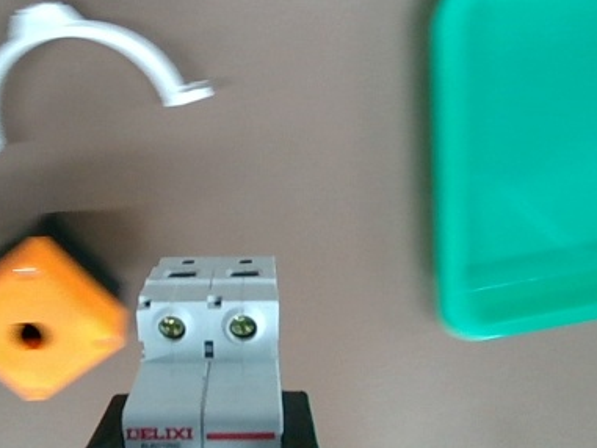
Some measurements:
Which one is closer to the lens, the spot at pixel (251, 140) or the circuit breaker at (207, 403), in this image?
The circuit breaker at (207, 403)
Is the green tray at (591, 138) in excess of 200 mm from the lens? Yes or no?
Yes
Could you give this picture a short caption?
A gripper's view of a workspace with a circuit breaker and a tray.
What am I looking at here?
A close view of a brownish-grey surface with a white DELIXI circuit breaker at the bottom, an orange and black object to its left, a curved white piece at the top left and a green tray on the right.
Can you tell how far the spot at pixel (481, 281) is from the camera?
462 mm
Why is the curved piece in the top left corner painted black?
It's white, not black.
What's the distance to the spot at pixel (132, 309) from the camera position?
427 mm
